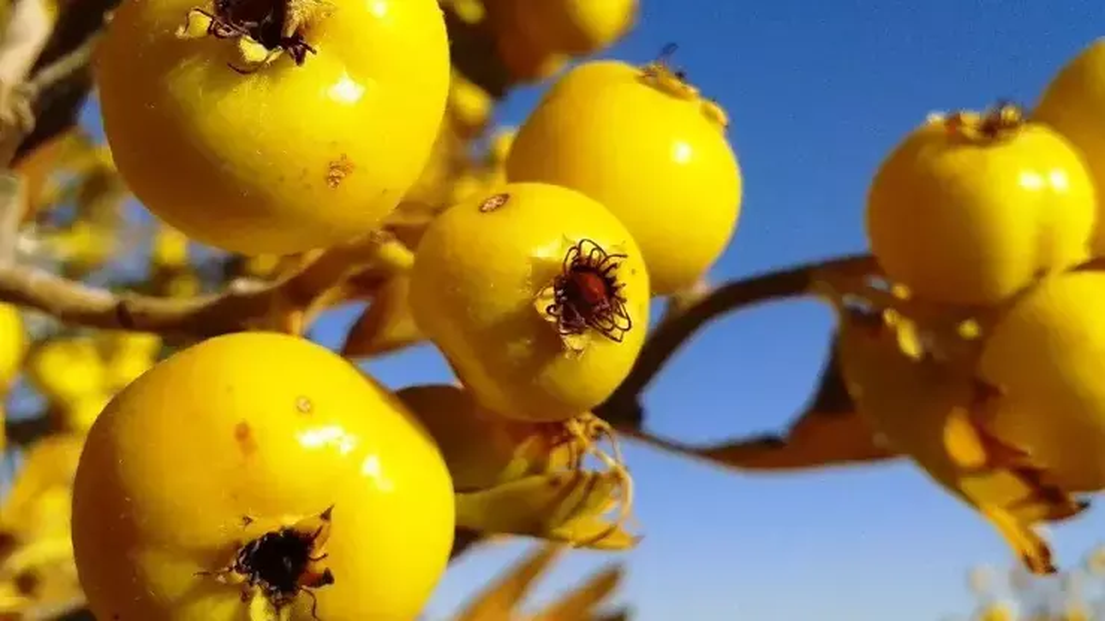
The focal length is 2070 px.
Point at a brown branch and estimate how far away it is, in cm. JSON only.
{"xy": [710, 312], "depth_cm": 18.4}
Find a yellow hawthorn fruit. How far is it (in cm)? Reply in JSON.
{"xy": [532, 300], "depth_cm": 14.4}
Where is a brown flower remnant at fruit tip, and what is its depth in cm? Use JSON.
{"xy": [586, 296], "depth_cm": 14.3}
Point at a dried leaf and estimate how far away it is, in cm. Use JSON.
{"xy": [384, 323], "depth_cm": 16.4}
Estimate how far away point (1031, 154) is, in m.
0.17
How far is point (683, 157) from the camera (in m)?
0.16
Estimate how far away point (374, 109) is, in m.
0.14
